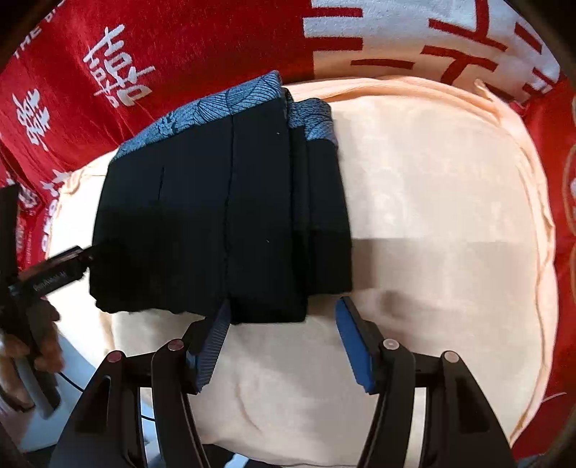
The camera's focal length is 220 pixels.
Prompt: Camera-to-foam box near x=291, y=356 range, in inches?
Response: I don't see a foam box.

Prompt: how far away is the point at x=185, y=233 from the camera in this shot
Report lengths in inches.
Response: 6.0 inches.

